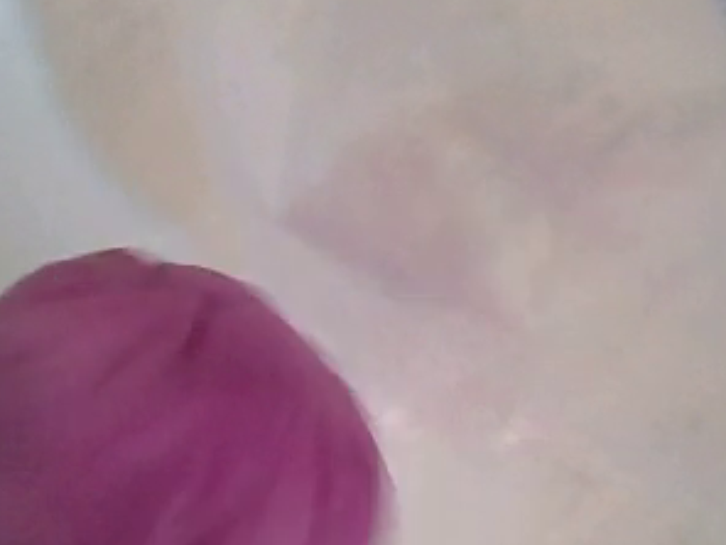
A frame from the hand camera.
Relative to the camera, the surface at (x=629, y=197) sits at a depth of 39.7 centimeters.
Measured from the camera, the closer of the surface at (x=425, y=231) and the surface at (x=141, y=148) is the surface at (x=141, y=148).
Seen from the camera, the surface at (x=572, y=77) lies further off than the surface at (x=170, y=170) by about 11.6 centimeters.
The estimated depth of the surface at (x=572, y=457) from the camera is 37.1 centimeters.
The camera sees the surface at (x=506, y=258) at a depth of 34.7 centimeters.
